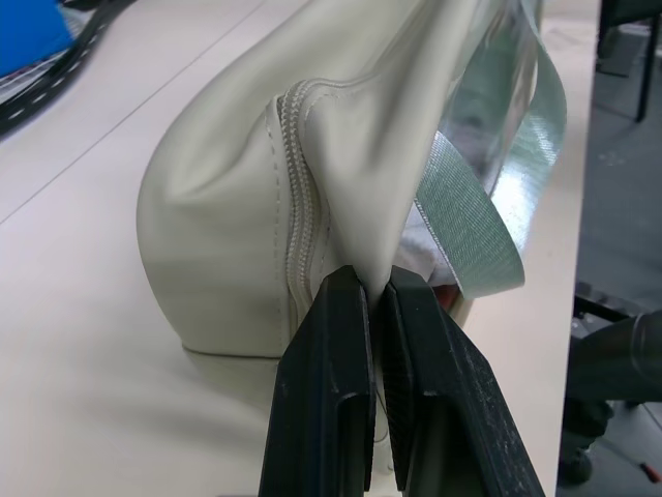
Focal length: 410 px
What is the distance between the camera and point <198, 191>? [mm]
106 millimeters or so.
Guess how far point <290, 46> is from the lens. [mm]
I'd say 137 millimeters.
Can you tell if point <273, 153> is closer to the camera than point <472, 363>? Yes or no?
no
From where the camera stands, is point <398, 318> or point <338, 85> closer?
The closer one is point <398, 318>.
